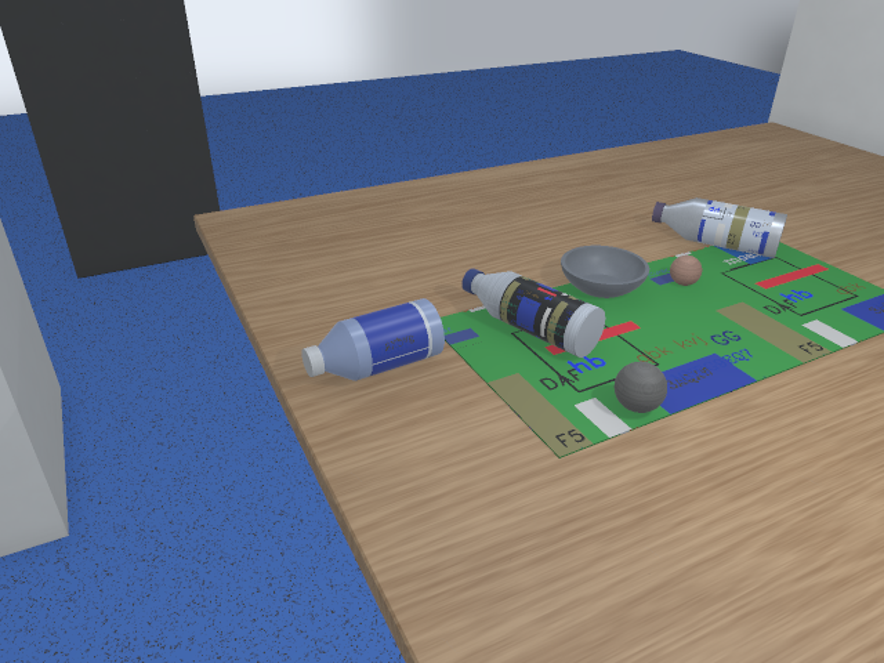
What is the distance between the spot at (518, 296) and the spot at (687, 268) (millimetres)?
~254 millimetres
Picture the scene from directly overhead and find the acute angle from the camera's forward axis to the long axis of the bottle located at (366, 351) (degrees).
~59°
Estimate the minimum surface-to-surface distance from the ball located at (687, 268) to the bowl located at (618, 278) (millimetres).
~35 millimetres
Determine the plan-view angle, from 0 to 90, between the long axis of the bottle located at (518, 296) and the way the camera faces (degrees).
~47°
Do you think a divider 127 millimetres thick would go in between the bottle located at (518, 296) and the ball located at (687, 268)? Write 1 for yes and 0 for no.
1
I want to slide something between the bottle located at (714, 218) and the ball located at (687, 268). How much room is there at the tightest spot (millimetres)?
~100 millimetres
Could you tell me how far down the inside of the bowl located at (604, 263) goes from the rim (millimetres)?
~30 millimetres
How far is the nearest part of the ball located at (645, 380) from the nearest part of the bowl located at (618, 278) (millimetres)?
~174 millimetres
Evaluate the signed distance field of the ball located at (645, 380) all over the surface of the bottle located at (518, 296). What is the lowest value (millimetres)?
~64 millimetres
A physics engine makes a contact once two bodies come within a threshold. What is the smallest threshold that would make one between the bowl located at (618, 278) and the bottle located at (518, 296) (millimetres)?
~65 millimetres
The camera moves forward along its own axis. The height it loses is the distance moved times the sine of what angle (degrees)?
~32°
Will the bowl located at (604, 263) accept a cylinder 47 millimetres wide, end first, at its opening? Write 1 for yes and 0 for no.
1
